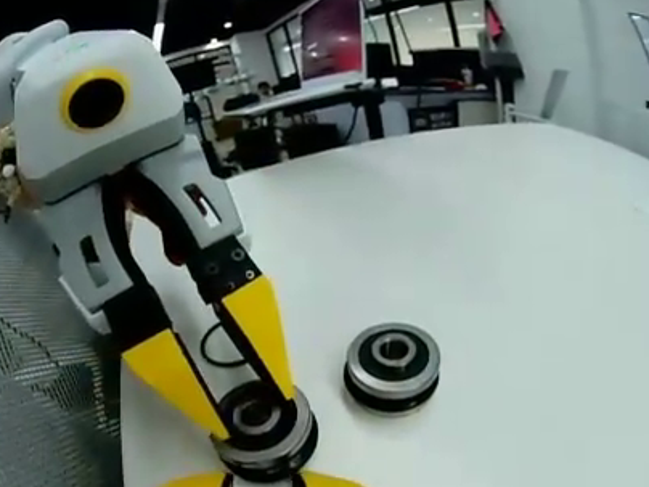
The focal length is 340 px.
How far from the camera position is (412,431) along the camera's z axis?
0.12m

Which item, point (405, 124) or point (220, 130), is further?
point (220, 130)

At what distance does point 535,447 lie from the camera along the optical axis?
0.338 feet

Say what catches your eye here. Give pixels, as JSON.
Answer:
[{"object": "black rubber ring", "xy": [206, 356]}]

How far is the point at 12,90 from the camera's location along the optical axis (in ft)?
0.28

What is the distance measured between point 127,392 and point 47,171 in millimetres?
130

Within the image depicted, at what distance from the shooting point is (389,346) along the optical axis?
0.473 feet

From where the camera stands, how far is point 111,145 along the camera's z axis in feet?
0.39

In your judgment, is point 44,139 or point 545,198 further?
point 545,198

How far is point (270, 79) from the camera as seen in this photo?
14.395ft

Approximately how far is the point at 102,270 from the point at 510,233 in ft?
0.91

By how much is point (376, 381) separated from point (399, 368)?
0.036 ft

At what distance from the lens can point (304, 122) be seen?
2.34 meters

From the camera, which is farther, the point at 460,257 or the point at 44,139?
the point at 460,257

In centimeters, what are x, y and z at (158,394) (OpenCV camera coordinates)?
(-8.8, 8.0, 15.4)

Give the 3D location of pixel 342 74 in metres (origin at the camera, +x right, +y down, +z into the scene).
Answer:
(0.051, -0.352, 0.648)

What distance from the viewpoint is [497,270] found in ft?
0.69

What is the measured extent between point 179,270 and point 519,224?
0.30 m
